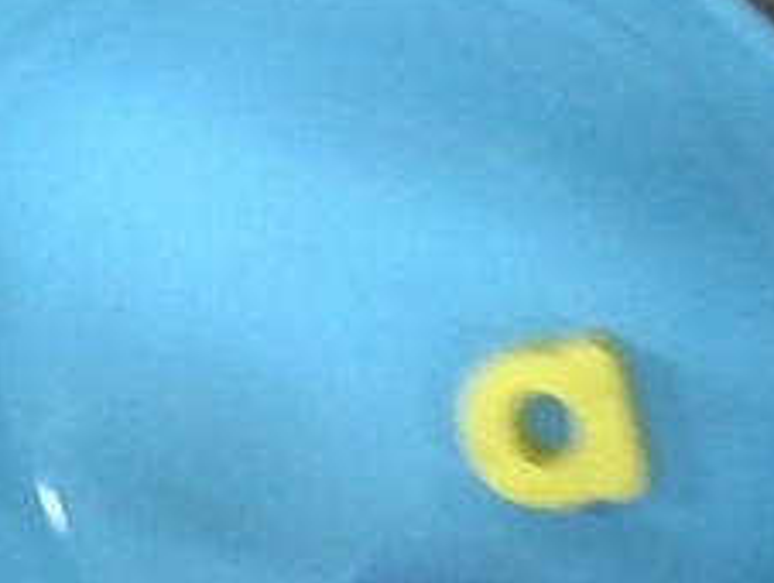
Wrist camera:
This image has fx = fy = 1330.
1. the yellow letter near (573, 378) how wide
Measure in inches.
1.0 inches
2. Compute the depth of the blue plate near (200, 138) in camera coordinates. Measure in inches.
7.6 inches
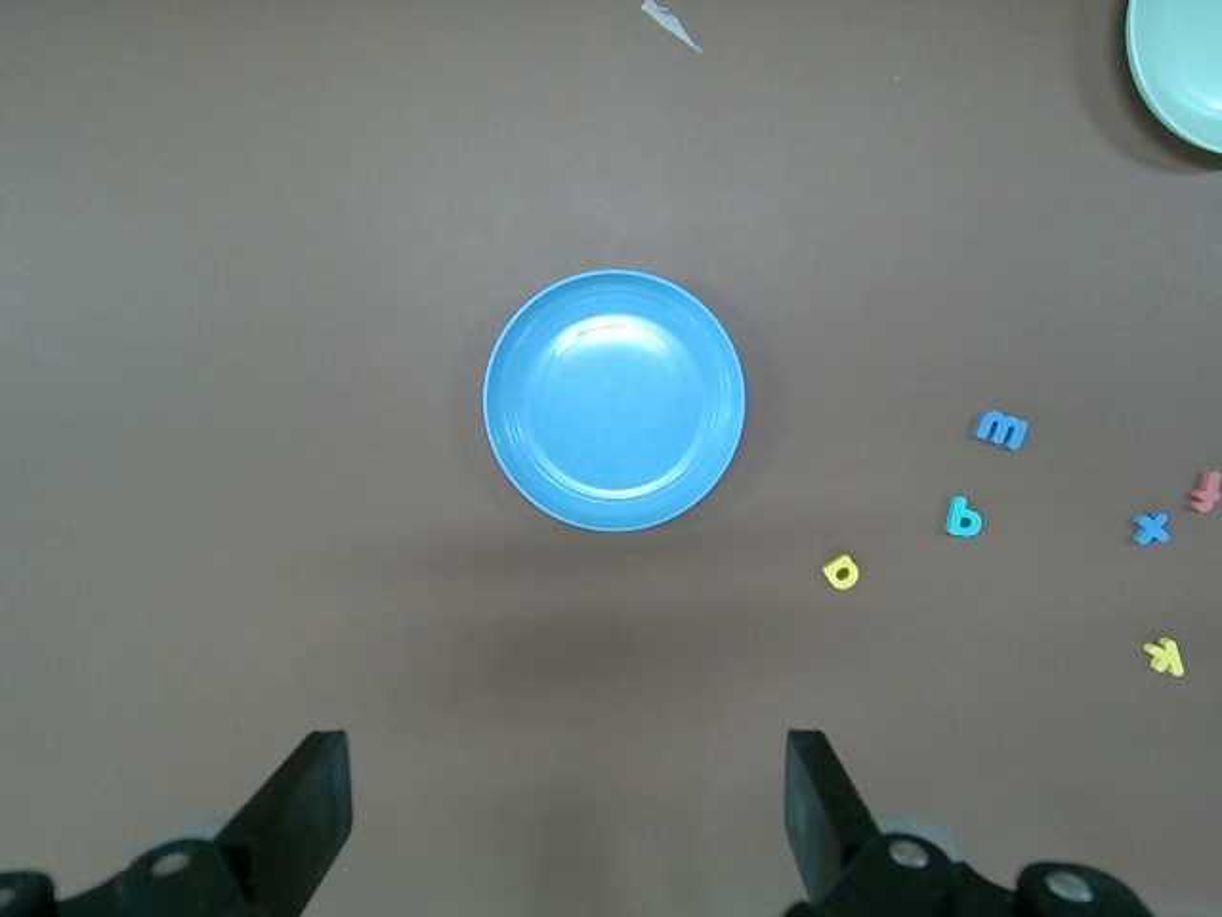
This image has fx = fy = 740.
3. the blue plate near (613, 386) how wide
Measure in inches.
7.7 inches
4. Compute the depth of the blue plate near (613, 386) in camera coordinates. Measure in inches.
22.6 inches
